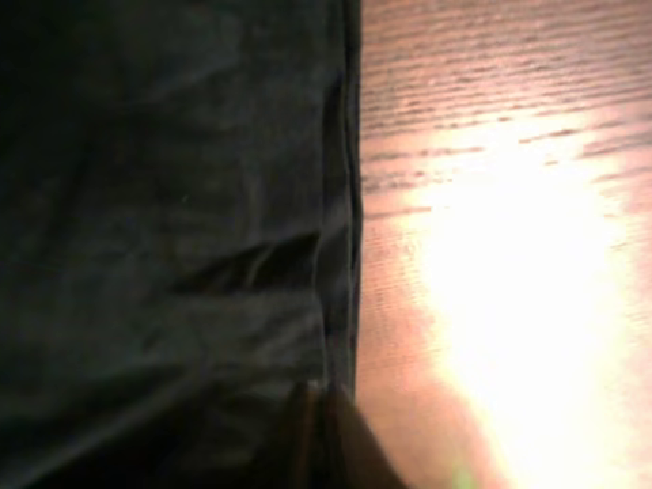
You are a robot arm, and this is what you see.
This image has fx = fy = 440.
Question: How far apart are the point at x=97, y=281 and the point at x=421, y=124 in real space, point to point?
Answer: around 4.4 in

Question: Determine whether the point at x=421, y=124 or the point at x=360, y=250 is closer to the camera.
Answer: the point at x=421, y=124

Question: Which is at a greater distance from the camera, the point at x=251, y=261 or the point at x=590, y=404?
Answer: the point at x=590, y=404

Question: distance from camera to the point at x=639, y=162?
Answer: around 5.7 in

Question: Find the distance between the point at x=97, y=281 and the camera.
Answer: around 5.6 in

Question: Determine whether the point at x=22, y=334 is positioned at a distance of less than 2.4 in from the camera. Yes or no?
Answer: no

